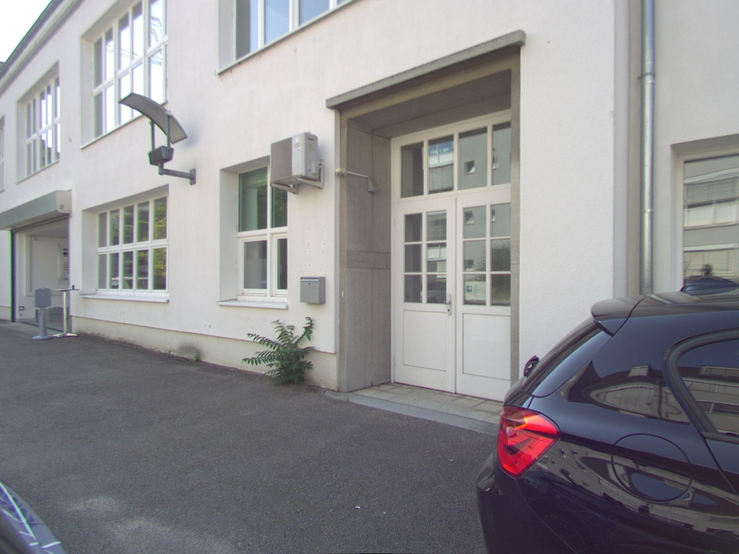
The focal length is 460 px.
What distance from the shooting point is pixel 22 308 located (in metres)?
16.9

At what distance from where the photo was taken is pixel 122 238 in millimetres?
13362

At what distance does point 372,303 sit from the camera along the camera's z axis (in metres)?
5.91

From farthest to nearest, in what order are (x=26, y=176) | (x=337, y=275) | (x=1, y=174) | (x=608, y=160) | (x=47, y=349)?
(x=1, y=174)
(x=26, y=176)
(x=47, y=349)
(x=337, y=275)
(x=608, y=160)

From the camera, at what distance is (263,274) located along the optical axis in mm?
7382

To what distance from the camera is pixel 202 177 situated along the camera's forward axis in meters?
7.78

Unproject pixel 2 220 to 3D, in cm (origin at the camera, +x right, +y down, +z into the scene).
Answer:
(-1265, -188, 1615)

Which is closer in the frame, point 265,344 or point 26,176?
point 265,344

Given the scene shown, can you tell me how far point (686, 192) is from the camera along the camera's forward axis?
4.05 m

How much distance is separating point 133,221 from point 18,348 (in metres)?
4.33

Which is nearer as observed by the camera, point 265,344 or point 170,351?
point 265,344

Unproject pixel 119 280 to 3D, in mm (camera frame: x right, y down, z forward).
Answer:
(-5885, 75, 10989)

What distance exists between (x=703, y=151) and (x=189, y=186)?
292 inches

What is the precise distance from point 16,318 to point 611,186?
19683 mm

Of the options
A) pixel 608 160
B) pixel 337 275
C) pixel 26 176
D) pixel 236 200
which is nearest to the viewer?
pixel 608 160

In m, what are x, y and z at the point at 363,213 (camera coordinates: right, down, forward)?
(-0.08, -0.78, 5.83)

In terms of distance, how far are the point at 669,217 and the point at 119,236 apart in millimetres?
11066

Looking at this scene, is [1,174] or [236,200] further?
[1,174]

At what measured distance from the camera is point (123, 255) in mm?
10997

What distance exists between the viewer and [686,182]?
13.4ft

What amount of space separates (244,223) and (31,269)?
1361 cm

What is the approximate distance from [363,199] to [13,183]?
54.4ft

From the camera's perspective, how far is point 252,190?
7.95 m
